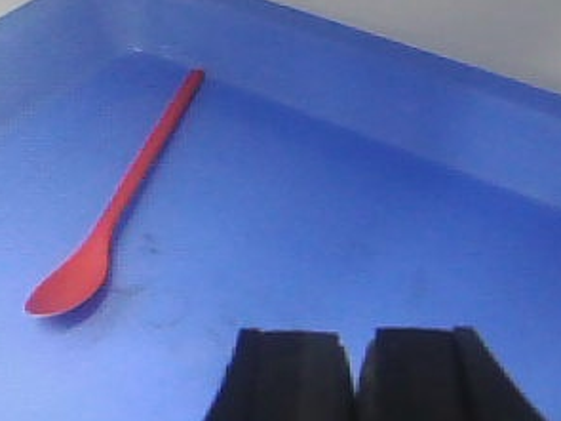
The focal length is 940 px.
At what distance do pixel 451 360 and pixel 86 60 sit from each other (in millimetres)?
308

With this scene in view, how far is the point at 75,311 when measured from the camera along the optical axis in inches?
11.67

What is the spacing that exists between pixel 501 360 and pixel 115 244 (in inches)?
5.17

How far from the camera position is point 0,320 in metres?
0.295

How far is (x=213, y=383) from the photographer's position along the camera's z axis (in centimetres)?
27.3

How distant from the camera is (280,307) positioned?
0.961 feet

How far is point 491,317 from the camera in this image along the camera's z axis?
285 millimetres

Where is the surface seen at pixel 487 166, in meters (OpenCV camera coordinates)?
(0.074, -0.016, 0.330)

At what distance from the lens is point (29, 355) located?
0.934 feet

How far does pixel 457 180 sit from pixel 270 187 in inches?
2.64

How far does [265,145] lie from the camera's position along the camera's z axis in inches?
13.91

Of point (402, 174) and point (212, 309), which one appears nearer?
point (212, 309)

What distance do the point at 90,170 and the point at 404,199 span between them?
0.376 ft

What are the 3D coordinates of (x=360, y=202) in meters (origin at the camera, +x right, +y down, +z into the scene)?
(0.028, -0.003, 0.327)

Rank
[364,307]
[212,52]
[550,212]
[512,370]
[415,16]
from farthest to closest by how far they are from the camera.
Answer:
[415,16] > [212,52] > [550,212] > [364,307] > [512,370]

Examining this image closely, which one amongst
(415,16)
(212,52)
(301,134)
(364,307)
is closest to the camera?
(364,307)

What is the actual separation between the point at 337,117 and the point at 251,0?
6.4 cm

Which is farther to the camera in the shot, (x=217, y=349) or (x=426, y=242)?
(x=426, y=242)

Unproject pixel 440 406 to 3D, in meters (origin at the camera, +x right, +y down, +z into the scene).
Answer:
(0.017, 0.021, 0.099)

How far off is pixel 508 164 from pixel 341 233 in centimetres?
6.5

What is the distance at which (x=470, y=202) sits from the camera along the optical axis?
32.4 cm

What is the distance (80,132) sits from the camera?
36.5 centimetres

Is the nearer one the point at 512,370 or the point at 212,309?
the point at 512,370
